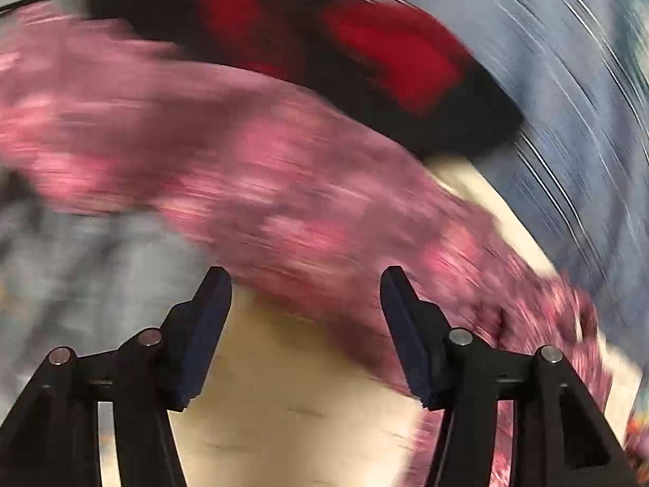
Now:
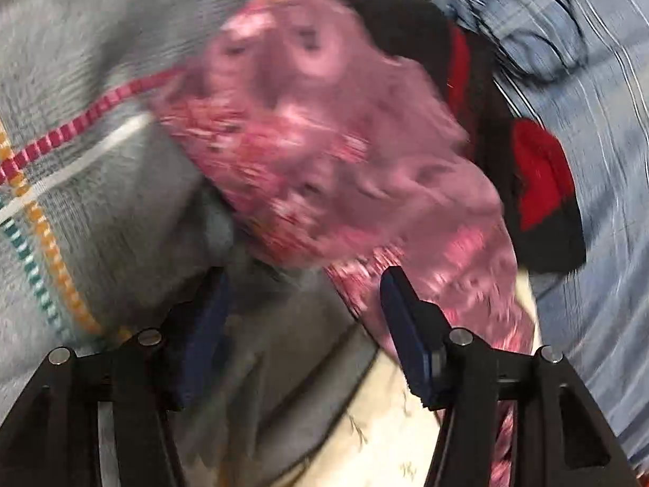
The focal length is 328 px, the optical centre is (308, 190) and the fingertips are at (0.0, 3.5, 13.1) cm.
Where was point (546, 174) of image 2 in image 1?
[418, 48]
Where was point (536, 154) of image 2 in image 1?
[388, 32]
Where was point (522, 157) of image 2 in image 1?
[361, 41]
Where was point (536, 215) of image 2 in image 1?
[419, 93]
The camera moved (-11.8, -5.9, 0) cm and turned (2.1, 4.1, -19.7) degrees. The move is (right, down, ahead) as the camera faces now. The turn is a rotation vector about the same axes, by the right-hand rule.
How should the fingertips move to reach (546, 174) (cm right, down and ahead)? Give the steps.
In image 1: (418, 48)
Lens distortion: too large to triangulate
Estimated depth ≈ 25.0 cm
Right of the camera ≈ 22.5 cm
Down from the camera ≈ -1.5 cm
From the fingertips = (right, down, depth) − fingertips = (22.5, -1.5, 25.0) − (0.0, 3.5, 13.1) = (22.5, -5.0, 11.9) cm
If I closed now, would that point be between the fingertips? no
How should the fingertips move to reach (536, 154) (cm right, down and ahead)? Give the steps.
In image 1: (388, 32)
Lens distortion: too large to triangulate
Estimated depth ≈ 24.6 cm
Right of the camera ≈ 20.9 cm
Down from the camera ≈ -3.3 cm
From the fingertips = (right, down, depth) − fingertips = (20.9, -3.3, 24.6) − (0.0, 3.5, 13.1) = (20.9, -6.8, 11.5) cm
If I closed now, would that point be between the fingertips? no
